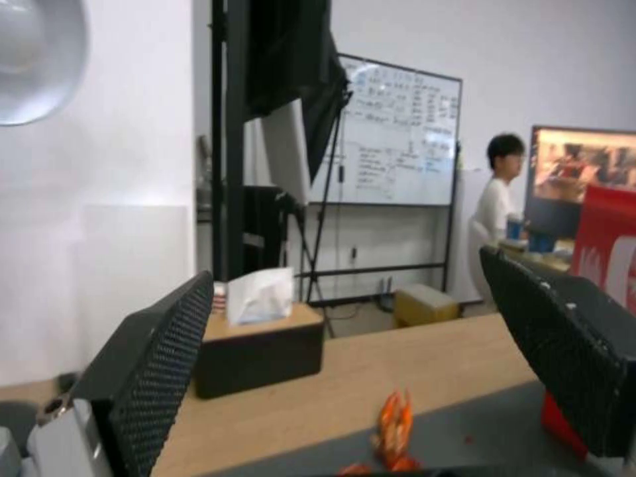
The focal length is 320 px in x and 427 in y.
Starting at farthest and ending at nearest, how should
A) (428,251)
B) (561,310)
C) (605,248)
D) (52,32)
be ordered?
(428,251) → (605,248) → (52,32) → (561,310)

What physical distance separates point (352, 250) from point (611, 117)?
138.83 inches

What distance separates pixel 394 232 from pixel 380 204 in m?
0.444

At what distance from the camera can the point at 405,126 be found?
277.9cm

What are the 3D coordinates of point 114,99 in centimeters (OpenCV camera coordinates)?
(-31.2, -16.6, 49.4)

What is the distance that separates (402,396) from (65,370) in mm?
558

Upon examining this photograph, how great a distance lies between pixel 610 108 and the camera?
3.828 metres

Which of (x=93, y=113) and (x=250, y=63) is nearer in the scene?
(x=93, y=113)

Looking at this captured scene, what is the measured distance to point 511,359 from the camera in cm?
66.3

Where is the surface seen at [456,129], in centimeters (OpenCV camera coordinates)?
(130.5, -79.3, 301.0)

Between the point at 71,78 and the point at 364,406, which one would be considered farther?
the point at 364,406

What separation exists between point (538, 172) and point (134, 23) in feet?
5.242

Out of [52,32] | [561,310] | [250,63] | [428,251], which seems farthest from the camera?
[428,251]

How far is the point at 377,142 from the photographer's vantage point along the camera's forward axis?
8.858 ft

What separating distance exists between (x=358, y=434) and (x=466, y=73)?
3.232 meters

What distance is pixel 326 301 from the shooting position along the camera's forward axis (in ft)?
9.872

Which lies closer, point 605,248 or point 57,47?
point 57,47

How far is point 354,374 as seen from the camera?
0.599 meters

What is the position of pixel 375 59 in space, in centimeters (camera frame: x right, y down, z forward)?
(49.5, -115.2, 269.7)

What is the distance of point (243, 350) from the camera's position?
0.526 meters

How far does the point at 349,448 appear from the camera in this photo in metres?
0.441

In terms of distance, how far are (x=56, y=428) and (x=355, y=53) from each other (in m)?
2.844

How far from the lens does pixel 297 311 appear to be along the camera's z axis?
624mm
